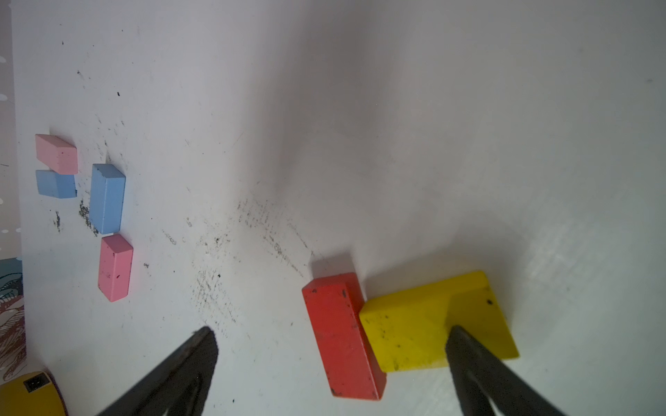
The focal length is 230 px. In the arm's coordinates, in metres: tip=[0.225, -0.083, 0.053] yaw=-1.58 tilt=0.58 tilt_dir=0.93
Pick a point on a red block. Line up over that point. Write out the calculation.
Red block: pixel (331, 295)
Going straight down, the gripper lands at: (360, 302)
Error right in the picture ~ -0.015 m
Error up in the picture ~ 0.001 m
Picture right, in the arm's axes = (cos(yaw), sin(yaw)) = (cos(-1.58), sin(-1.58)) = (-0.009, -1.000)
Picture up, in the arm's axes = (-sin(yaw), cos(yaw)) = (1.000, -0.009)
Move = error right * picture right + error up * picture up = -0.015 * (-0.009, -1.000) + 0.001 * (1.000, -0.009) = (0.001, 0.015) m
Goal = tip + move = (0.225, -0.083) + (0.001, 0.015) = (0.226, -0.068) m
Distance to move = sqrt(0.001**2 + 0.015**2) = 0.015 m
Lined up before the move (within 0.02 m)? 0.015 < 0.02, so yes
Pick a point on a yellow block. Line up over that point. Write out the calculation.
Yellow block: pixel (408, 319)
Going straight down, the gripper lands at: (360, 302)
Error right in the picture ~ 0.024 m
Error up in the picture ~ -0.001 m
Picture right, in the arm's axes = (cos(yaw), sin(yaw)) = (cos(-1.58), sin(-1.58)) = (-0.009, -1.000)
Picture up, in the arm's axes = (-sin(yaw), cos(yaw)) = (1.000, -0.009)
Move = error right * picture right + error up * picture up = 0.024 * (-0.009, -1.000) + (-0.001) * (1.000, -0.009) = (-0.001, -0.024) m
Goal = tip + move = (0.225, -0.083) + (-0.001, -0.024) = (0.224, -0.107) m
Distance to move = sqrt((-0.001)**2 + (-0.024)**2) = 0.024 m
Lined up before the move (within 0.02 m)? 0.024 >= 0.02, so no
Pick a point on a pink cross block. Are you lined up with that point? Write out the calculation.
Pink cross block: pixel (116, 252)
Going straight down, the gripper lands at: (360, 302)
Error right in the picture ~ -0.248 m
Error up in the picture ~ -0.012 m, ignoring height (the point only appears above the landing spot because of the viewpoint)
Picture right, in the arm's axes = (cos(yaw), sin(yaw)) = (cos(-1.58), sin(-1.58)) = (-0.009, -1.000)
Picture up, in the arm's axes = (-sin(yaw), cos(yaw)) = (1.000, -0.009)
Move = error right * picture right + error up * picture up = -0.248 * (-0.009, -1.000) + (-0.012) * (1.000, -0.009) = (-0.010, 0.248) m
Goal = tip + move = (0.225, -0.083) + (-0.010, 0.248) = (0.215, 0.165) m
Distance to move = sqrt((-0.010)**2 + 0.248**2) = 0.248 m
Lined up (within 0.02 m)? 0.248 >= 0.02, so no
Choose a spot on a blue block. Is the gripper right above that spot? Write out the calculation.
Blue block: pixel (107, 187)
Going straight down, the gripper lands at: (360, 302)
Error right in the picture ~ -0.247 m
Error up in the picture ~ 0.048 m
Picture right, in the arm's axes = (cos(yaw), sin(yaw)) = (cos(-1.58), sin(-1.58)) = (-0.009, -1.000)
Picture up, in the arm's axes = (-sin(yaw), cos(yaw)) = (1.000, -0.009)
Move = error right * picture right + error up * picture up = -0.247 * (-0.009, -1.000) + 0.048 * (1.000, -0.009) = (0.050, 0.247) m
Goal = tip + move = (0.225, -0.083) + (0.050, 0.247) = (0.275, 0.164) m
Distance to move = sqrt(0.050**2 + 0.247**2) = 0.252 m
Lined up (within 0.02 m)? 0.252 >= 0.02, so no
